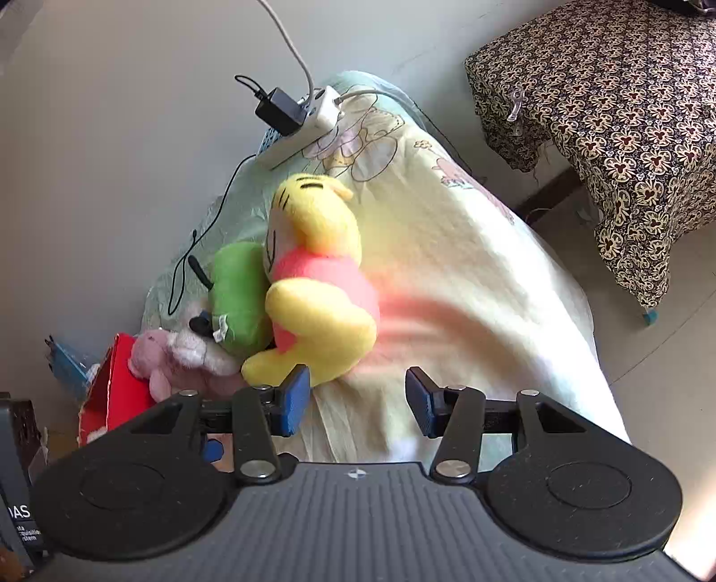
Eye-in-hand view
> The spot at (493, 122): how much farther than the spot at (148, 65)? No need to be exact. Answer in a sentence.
Compared with the spot at (148, 65), the spot at (493, 122) is farther from the lens by 0.24 meters.
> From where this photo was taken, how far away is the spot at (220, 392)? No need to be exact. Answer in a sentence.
The estimated depth of the spot at (220, 392) from the camera is 0.31 meters.
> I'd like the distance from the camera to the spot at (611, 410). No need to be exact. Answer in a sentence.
The range from the camera to the spot at (611, 410) is 0.13 meters.
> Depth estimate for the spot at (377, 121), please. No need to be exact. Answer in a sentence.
From where the picture was taken, the spot at (377, 121) is about 0.36 meters away.
